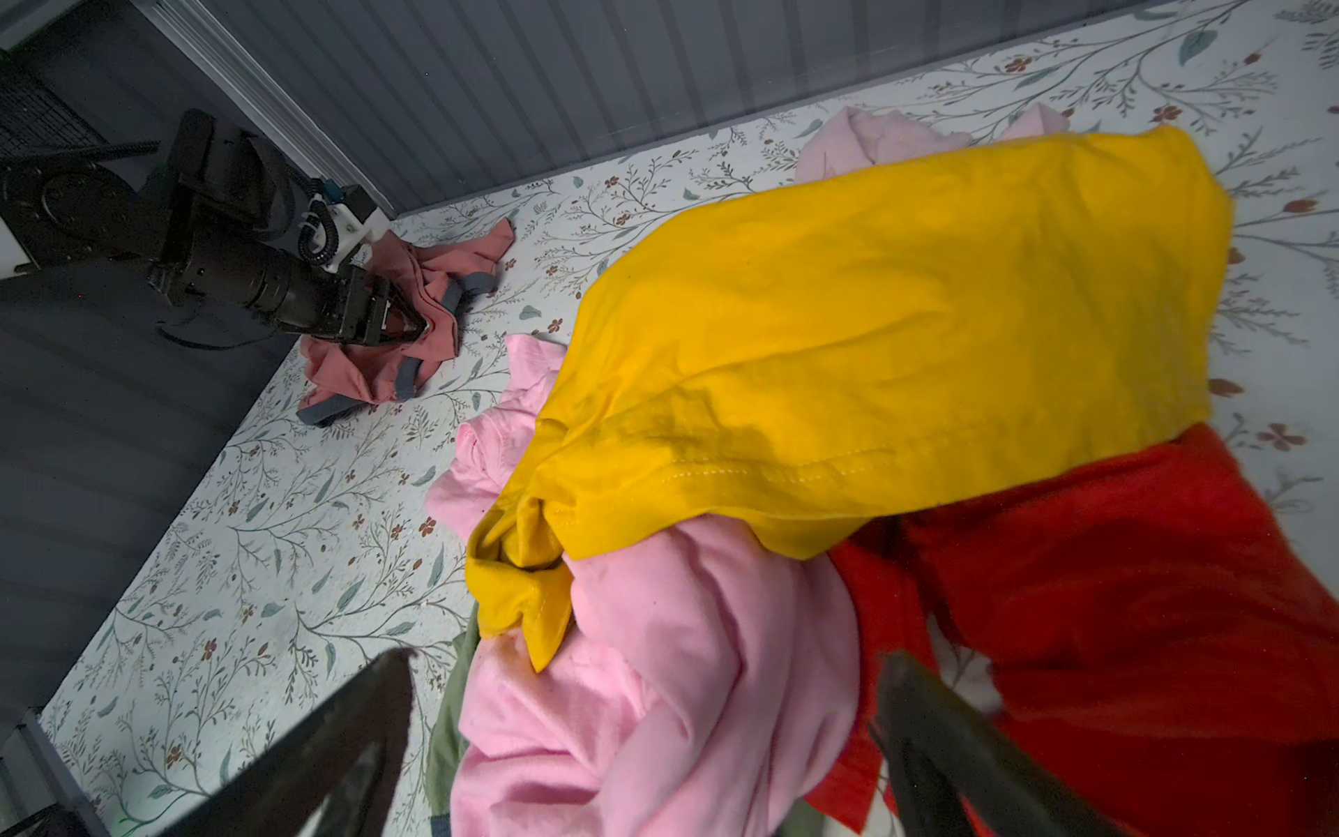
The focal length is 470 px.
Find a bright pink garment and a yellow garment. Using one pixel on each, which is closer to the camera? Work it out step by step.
Bright pink garment: pixel (346, 370), depth ≈ 46.2 cm
Yellow garment: pixel (899, 338), depth ≈ 16.1 cm
Compare the depths: 16.1 < 46.2
Closer to the camera: yellow garment
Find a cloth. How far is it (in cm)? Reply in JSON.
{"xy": [448, 745], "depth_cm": 26.0}
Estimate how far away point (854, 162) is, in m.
0.37
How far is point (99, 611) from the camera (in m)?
0.56
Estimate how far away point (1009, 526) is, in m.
0.16
